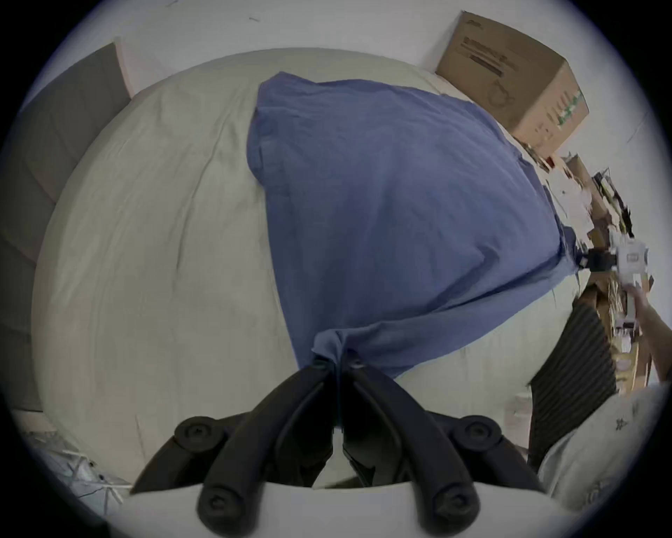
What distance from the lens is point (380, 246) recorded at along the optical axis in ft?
0.494

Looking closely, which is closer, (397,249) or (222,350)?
(222,350)

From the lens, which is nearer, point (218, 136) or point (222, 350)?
point (222, 350)

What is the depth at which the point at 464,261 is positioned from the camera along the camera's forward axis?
0.504ft

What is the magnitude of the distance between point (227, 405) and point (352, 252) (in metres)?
0.141

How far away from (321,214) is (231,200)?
0.255 feet

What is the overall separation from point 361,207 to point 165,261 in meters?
0.165

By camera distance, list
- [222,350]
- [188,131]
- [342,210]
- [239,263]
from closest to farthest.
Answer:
1. [222,350]
2. [239,263]
3. [342,210]
4. [188,131]

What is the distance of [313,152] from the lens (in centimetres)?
17.1

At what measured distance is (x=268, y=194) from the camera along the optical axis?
15.2cm

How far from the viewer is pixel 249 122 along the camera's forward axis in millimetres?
189

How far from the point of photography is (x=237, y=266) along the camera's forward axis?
13.2cm

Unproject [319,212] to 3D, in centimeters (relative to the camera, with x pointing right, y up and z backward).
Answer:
(-1.3, 4.5, -15.1)

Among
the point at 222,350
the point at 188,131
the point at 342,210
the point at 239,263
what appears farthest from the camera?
the point at 188,131

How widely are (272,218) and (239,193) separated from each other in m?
0.043

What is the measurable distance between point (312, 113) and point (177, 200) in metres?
0.178

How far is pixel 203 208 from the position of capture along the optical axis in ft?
0.457

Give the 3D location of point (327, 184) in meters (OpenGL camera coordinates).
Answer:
(-0.008, 0.073, -0.160)

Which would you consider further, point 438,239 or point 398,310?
point 438,239

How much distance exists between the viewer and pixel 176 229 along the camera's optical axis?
5.07 inches

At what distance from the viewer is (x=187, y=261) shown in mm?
123

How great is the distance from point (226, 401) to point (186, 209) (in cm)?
15.7

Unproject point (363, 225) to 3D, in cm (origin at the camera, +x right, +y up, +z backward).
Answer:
(2.1, 3.5, -15.2)
